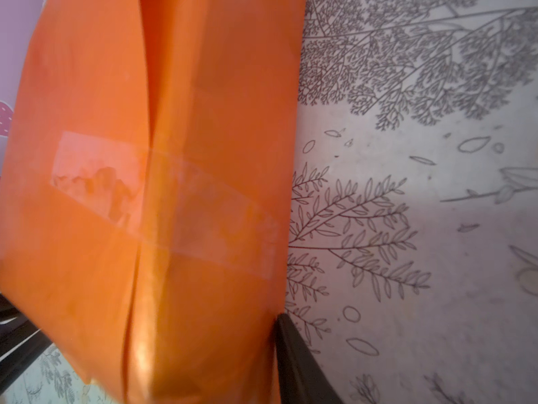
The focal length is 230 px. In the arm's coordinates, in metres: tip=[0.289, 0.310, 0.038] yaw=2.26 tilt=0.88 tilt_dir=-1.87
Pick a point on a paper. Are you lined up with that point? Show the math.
Paper: pixel (131, 246)
Going straight down, the gripper lands at: (239, 328)
Offset right in the image: about 0.002 m
Offset up in the image: about 0.029 m
Image right, in the arm's axes = (cos(yaw), sin(yaw)) = (cos(2.26), sin(2.26)) = (-0.636, 0.772)
Image up, in the arm's axes = (-sin(yaw), cos(yaw)) = (-0.772, -0.636)
Move = offset right * image right + offset up * image up = 0.002 * (-0.636, 0.772) + 0.029 * (-0.772, -0.636) = (-0.024, -0.017) m
New position = tip + move = (0.289, 0.310) + (-0.024, -0.017) = (0.265, 0.293) m
Distance to move = sqrt((-0.024)^2 + (-0.017)^2) = 0.029 m
Lined up (within 0.02 m)? 0.029 >= 0.02, so no
